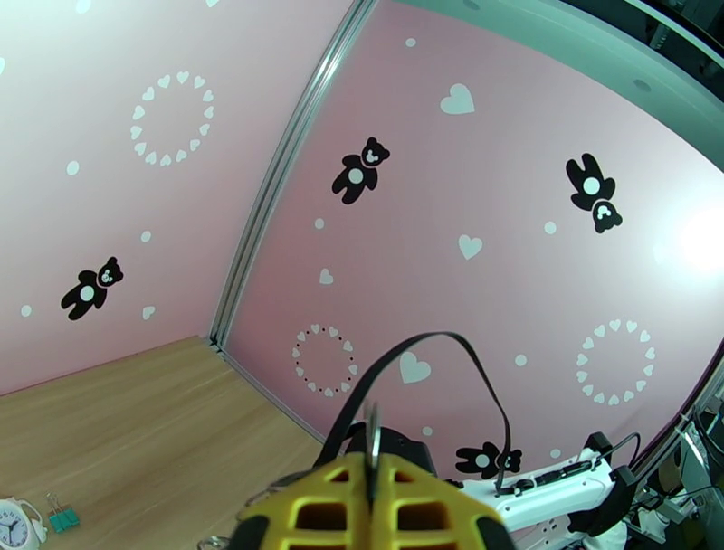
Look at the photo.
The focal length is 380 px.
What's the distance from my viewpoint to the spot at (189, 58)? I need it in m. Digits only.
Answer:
0.486
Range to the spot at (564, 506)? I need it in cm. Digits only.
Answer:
29.7
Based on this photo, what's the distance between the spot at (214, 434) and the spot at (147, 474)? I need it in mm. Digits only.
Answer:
183
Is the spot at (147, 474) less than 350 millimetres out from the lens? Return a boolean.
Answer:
false
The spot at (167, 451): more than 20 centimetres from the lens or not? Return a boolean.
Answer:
true
